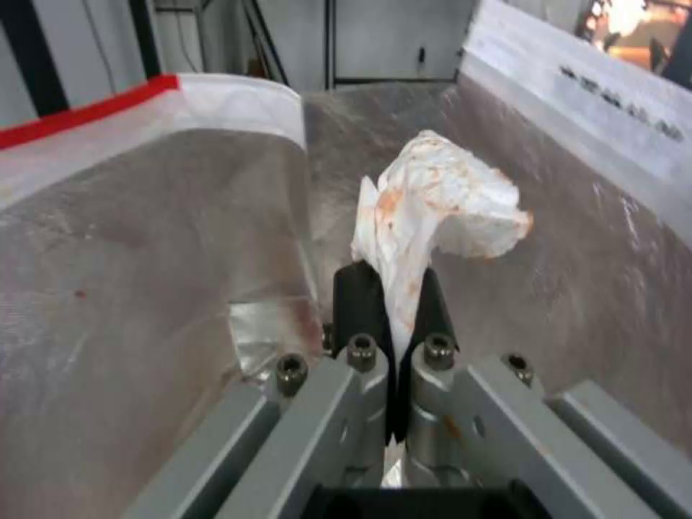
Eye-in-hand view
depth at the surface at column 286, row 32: 2.6 metres
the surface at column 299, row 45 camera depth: 2.7 metres
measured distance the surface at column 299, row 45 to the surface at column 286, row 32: 0.1 metres
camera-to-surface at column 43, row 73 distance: 0.6 metres
